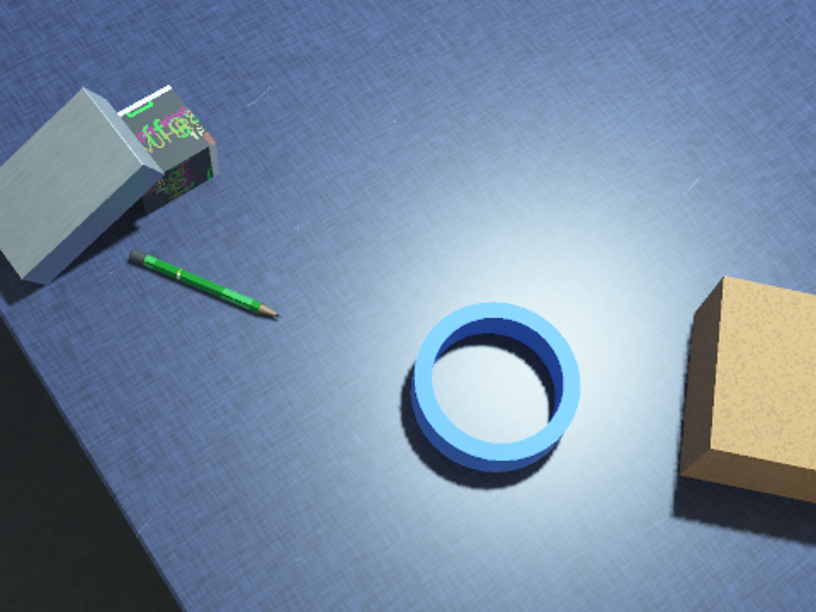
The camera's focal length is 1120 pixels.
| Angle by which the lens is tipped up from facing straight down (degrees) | 24° |
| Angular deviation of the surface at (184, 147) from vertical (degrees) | 89° |
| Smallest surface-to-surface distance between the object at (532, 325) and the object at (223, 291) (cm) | 8.4 cm |
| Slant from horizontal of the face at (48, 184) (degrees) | 27° |
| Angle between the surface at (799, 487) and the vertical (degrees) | 0° |
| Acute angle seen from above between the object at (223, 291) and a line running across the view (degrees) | 23° |
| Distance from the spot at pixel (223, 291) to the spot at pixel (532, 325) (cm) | 18.2 cm |
